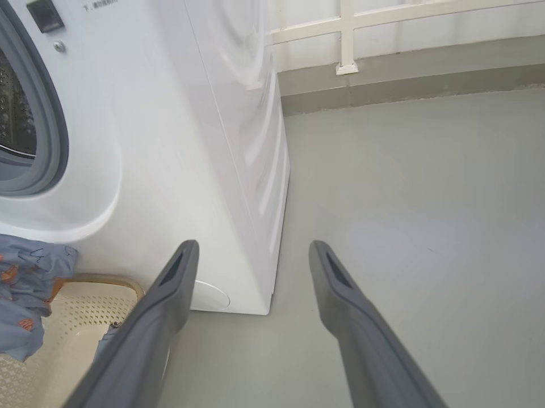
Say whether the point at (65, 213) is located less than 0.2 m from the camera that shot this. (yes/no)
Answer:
no
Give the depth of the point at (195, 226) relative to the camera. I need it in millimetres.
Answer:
I'd estimate 310 mm.
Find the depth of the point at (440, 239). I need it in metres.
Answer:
Estimated at 0.530 m.
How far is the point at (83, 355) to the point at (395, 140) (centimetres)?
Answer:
The distance is about 86.1 cm.
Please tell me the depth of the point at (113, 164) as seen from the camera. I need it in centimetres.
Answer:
26.9 cm.
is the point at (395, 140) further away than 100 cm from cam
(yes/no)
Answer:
no
